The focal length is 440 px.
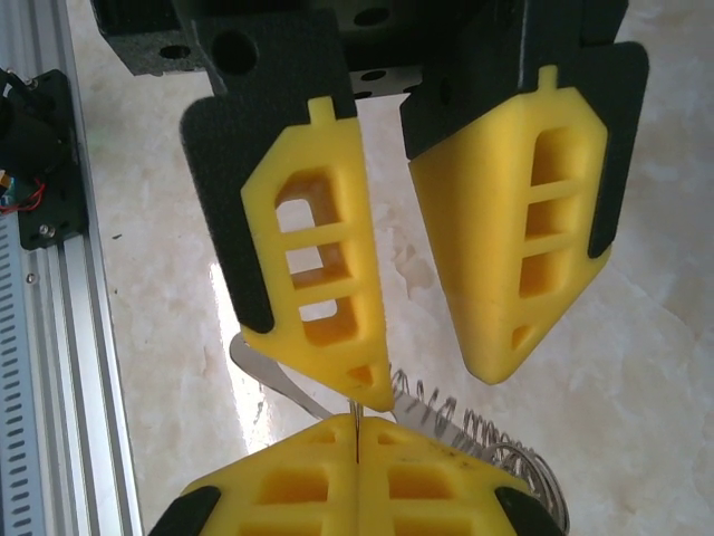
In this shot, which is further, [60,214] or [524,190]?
[60,214]

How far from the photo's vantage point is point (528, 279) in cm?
9.6

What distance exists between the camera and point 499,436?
32.0 cm

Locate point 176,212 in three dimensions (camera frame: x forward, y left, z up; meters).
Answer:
(0.416, 0.171, 0.057)

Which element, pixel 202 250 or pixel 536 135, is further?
pixel 202 250

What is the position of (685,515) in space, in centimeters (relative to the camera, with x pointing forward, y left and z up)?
(28.8, -21.7, -16.1)

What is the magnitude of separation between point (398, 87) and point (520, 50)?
0.179 ft

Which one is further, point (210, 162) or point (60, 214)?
point (60, 214)

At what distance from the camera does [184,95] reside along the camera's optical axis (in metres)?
0.445

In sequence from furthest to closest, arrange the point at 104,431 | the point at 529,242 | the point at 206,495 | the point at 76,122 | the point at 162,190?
the point at 76,122 → the point at 162,190 → the point at 104,431 → the point at 529,242 → the point at 206,495

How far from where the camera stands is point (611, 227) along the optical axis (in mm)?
87

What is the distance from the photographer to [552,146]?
83 millimetres

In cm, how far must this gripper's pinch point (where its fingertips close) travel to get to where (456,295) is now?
4.1

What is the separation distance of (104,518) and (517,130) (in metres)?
0.439

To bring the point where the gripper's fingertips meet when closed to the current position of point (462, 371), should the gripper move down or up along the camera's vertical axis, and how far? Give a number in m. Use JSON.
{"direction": "down", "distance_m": 0.040}

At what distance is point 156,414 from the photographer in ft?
1.228

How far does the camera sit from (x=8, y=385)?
409 mm

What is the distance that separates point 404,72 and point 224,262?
6.9 cm

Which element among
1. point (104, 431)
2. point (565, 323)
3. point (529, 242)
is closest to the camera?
point (529, 242)

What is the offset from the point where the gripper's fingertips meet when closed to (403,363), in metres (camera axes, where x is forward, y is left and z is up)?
(0.252, -0.035, -0.036)

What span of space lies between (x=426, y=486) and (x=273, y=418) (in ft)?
1.002

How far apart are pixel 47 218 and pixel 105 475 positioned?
0.828 feet

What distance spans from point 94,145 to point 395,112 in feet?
1.032

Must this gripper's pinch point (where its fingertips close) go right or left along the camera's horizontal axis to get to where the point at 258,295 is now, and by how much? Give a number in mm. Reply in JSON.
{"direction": "left", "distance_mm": 17}

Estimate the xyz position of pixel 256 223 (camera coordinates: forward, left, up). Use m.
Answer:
(0.069, 0.016, 0.008)

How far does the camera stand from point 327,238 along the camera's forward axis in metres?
0.073

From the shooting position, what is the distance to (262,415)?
35.7 cm
